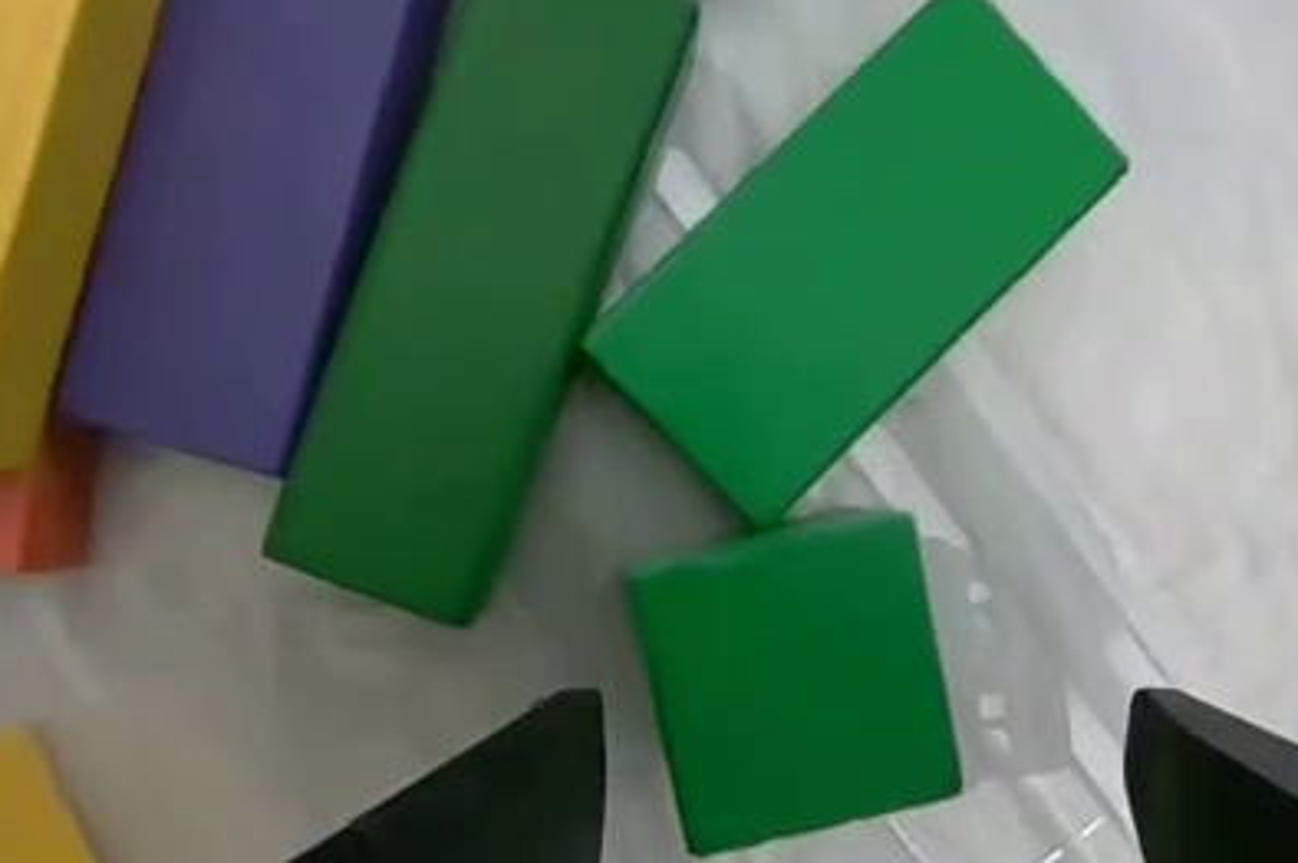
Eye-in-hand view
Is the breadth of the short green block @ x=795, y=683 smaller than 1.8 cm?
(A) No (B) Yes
(A)
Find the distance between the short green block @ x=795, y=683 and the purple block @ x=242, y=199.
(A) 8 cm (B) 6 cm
(A)
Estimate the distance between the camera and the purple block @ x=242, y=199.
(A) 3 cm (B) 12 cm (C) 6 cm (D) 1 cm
(B)
